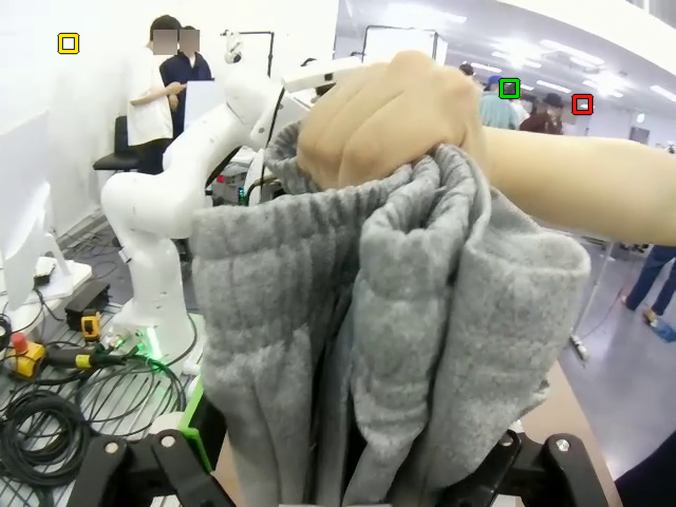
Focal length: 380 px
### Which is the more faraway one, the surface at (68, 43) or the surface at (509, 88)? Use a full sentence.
Comparing how far the surface at (68, 43) and the surface at (509, 88) are from the camera, the farther is the surface at (509, 88).

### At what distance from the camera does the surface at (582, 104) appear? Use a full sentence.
Along the camera's viewing axis, the surface at (582, 104) is 15.0 feet out.

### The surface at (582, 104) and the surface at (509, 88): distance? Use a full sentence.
Taking depth into account, the surface at (582, 104) and the surface at (509, 88) are 7.3 feet apart.

